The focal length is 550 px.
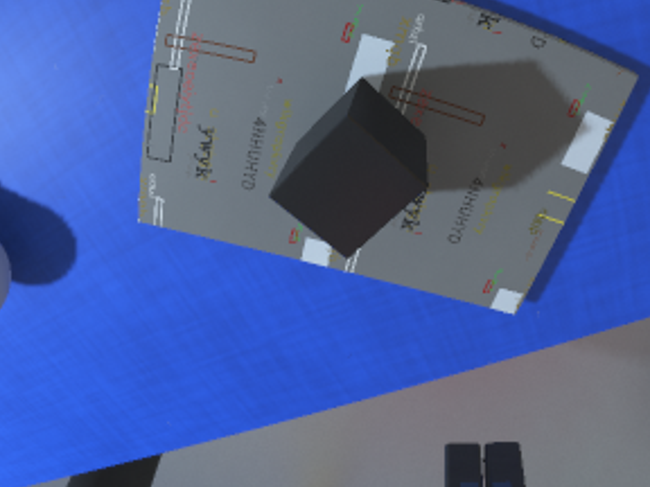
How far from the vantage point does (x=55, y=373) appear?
0.351 m

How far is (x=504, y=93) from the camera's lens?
213 millimetres

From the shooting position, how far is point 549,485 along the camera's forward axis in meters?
1.506

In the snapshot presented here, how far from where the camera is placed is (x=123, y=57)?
23.6 cm

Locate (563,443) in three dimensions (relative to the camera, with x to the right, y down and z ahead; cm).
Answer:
(67.2, 56.7, 139.3)

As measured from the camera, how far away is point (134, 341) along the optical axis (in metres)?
0.325

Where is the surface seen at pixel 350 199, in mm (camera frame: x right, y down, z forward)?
(9, -15, 189)

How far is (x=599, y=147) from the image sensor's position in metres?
0.216

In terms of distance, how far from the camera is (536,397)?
131.1 cm

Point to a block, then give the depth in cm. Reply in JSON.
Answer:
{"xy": [353, 170], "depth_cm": 18.3}

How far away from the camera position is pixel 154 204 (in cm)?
26.1

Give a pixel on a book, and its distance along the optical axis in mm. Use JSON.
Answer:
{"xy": [418, 50], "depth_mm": 210}
